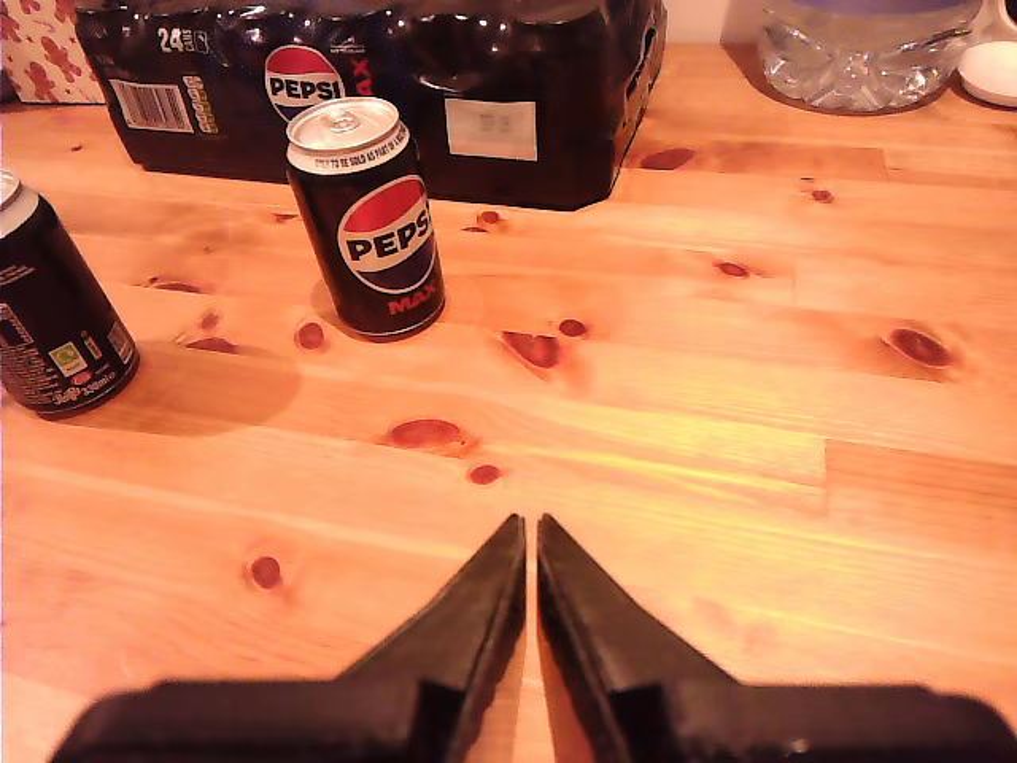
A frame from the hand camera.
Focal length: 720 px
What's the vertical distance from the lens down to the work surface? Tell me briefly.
The camera is at 26 cm.
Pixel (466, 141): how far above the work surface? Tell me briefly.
Its height is 5 cm.
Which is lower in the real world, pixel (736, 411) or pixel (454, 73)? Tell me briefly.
It's pixel (736, 411).
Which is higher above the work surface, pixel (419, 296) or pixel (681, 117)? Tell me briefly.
It's pixel (419, 296).
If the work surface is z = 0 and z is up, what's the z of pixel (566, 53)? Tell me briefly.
It's 10 cm up.
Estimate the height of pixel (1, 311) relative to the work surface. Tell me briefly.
Its height is 7 cm.
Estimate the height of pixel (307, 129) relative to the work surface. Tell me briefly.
Its height is 11 cm.
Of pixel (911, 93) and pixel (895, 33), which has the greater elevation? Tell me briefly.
Pixel (895, 33) is higher.
